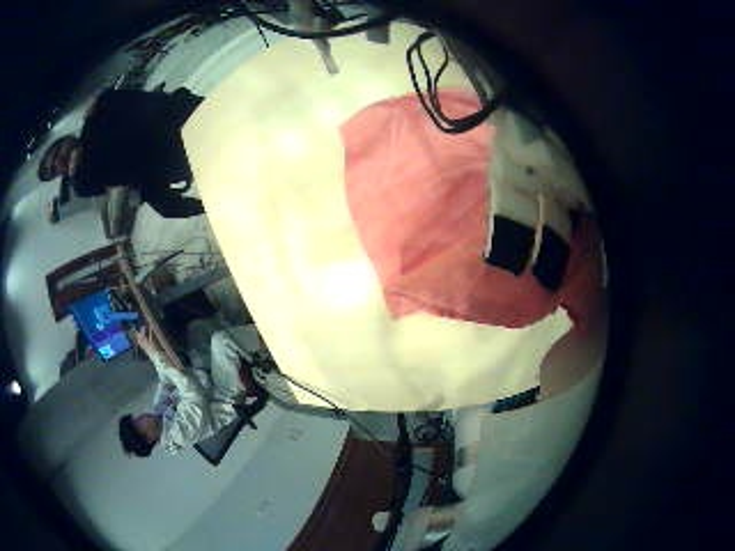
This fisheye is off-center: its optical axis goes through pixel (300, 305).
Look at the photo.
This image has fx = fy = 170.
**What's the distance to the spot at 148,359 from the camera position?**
Roughly 1079 mm

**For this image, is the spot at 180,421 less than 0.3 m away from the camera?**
No

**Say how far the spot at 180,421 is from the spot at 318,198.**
Roughly 1100 mm

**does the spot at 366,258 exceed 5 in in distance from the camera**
Yes

